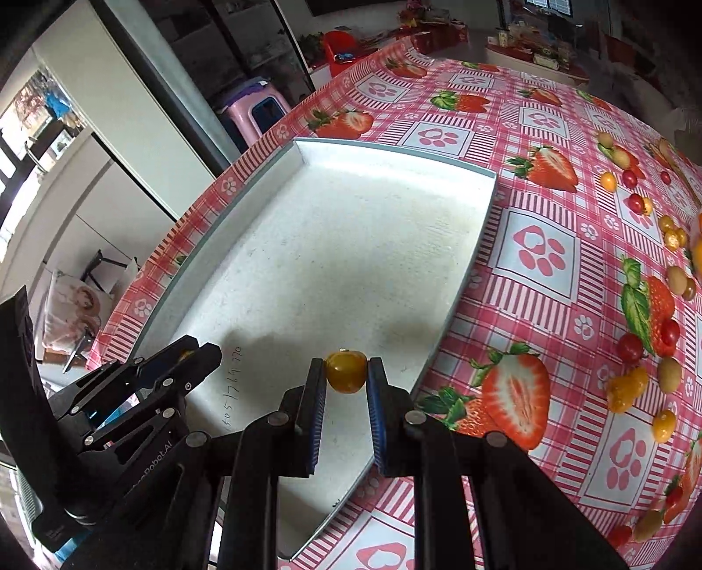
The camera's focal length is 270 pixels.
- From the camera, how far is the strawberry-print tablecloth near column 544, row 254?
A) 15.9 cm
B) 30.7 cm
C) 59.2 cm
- A) 15.9 cm
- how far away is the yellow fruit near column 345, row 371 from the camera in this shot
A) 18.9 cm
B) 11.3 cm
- B) 11.3 cm
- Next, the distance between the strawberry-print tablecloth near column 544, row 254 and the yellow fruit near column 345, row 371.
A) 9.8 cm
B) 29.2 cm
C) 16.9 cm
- C) 16.9 cm
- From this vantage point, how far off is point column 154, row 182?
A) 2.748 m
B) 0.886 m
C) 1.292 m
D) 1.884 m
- B) 0.886 m
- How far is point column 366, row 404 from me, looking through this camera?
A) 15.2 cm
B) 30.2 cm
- A) 15.2 cm
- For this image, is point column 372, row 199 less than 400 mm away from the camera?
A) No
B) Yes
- B) Yes
